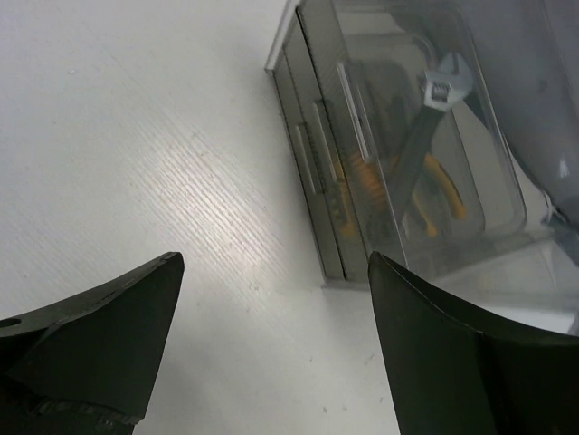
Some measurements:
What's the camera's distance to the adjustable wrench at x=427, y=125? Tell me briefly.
Along the camera's viewing axis, the adjustable wrench at x=427, y=125 is 11.6 in out.
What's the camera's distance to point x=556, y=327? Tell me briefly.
Along the camera's viewing axis, point x=556, y=327 is 17.5 in out.
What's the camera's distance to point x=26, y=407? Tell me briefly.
Along the camera's viewing axis, point x=26, y=407 is 2.6 in out.
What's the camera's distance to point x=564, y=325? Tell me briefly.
Along the camera's viewing axis, point x=564, y=325 is 17.7 in out.
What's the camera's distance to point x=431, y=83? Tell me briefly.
Along the camera's viewing axis, point x=431, y=83 is 11.9 in out.
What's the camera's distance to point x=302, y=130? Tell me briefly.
Along the camera's viewing axis, point x=302, y=130 is 12.8 in out.
